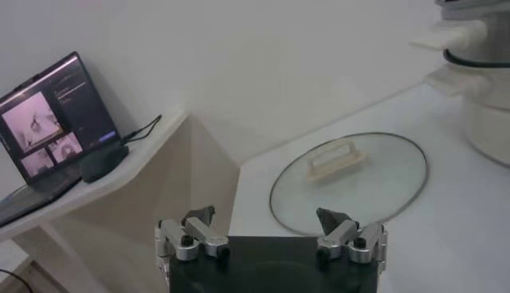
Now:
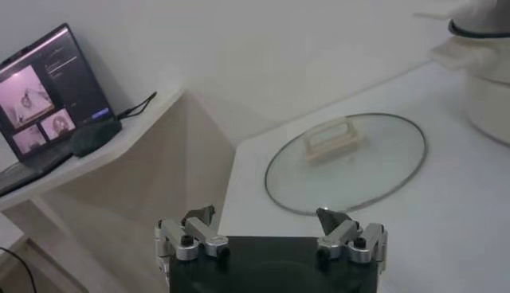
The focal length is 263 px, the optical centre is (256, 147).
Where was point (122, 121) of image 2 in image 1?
[129, 144]
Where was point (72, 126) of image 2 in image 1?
[80, 149]
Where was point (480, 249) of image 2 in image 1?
[486, 273]
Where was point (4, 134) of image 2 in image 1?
[12, 157]
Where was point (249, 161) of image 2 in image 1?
[254, 181]
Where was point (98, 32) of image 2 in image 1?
[106, 59]
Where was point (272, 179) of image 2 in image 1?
[277, 200]
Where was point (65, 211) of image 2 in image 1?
[70, 232]
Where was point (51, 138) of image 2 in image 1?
[59, 161]
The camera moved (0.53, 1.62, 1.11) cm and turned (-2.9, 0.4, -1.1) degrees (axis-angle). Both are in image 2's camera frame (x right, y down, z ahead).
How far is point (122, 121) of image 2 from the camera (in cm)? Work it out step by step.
Same point in image 1: (129, 144)
Lens distortion: small
With the camera's turn undone = (129, 144) rotated by (2.9, -0.4, 1.1) degrees = (127, 128)
Parallax in y = 128 − 121 = 7 px, too small to triangulate
Depth by eye ≈ 57.8 cm
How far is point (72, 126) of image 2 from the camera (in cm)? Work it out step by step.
Same point in image 1: (80, 149)
Lens distortion: small
With the camera's turn undone = (80, 149) rotated by (2.9, -0.4, 1.1) degrees = (77, 132)
Parallax in y = 132 − 126 = 6 px, too small to triangulate
Depth by eye ≈ 66.5 cm
